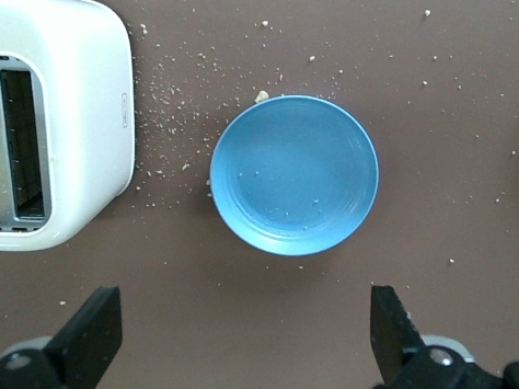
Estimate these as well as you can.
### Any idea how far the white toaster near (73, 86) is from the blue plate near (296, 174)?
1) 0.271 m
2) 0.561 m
1

